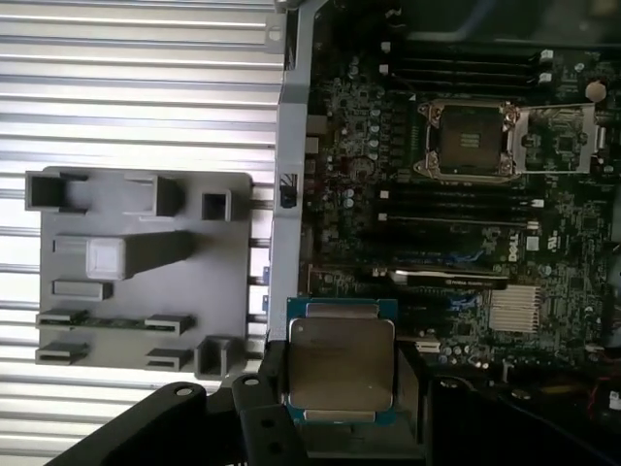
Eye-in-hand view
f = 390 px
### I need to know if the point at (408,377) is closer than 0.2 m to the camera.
Yes

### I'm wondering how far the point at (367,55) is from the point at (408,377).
0.318 m

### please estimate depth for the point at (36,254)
0.404 m

